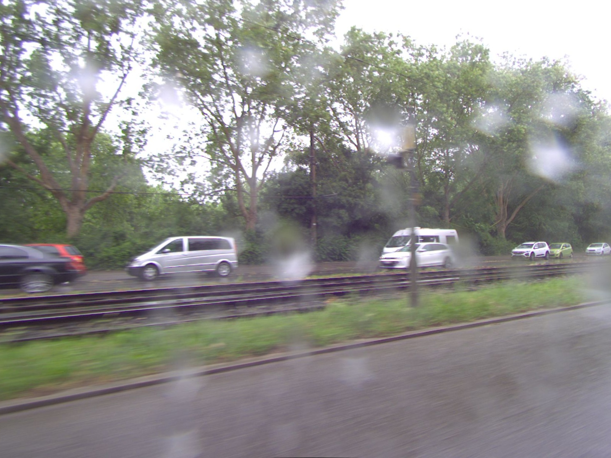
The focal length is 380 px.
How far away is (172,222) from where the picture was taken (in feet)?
76.6

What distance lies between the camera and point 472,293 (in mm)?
7098

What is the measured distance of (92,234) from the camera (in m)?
20.7

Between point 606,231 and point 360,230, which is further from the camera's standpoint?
point 606,231

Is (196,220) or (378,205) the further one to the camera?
(378,205)

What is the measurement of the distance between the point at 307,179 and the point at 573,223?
43.2 m

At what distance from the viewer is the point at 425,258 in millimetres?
20101

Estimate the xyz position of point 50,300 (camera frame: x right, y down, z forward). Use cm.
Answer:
(-509, 138, 764)

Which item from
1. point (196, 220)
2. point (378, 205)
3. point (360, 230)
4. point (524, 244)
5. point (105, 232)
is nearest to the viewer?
point (105, 232)

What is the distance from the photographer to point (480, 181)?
146ft

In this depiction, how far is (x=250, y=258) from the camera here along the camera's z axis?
982 inches

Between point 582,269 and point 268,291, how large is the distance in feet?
31.8

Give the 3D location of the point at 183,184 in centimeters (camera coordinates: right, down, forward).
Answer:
(-1023, -358, 3188)

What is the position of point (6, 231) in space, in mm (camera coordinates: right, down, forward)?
(-15200, 135, 19515)

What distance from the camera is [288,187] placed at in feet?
90.4

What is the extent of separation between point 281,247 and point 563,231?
1736 inches

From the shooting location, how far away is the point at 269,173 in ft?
94.0

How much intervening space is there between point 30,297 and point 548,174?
5415 centimetres

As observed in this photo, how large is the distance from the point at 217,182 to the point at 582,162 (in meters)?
40.5

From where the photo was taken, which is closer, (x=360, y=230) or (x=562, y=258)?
(x=562, y=258)

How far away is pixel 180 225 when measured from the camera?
23409 millimetres

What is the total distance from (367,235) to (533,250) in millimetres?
15678

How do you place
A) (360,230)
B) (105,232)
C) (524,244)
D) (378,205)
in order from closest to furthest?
(105,232) → (378,205) → (360,230) → (524,244)
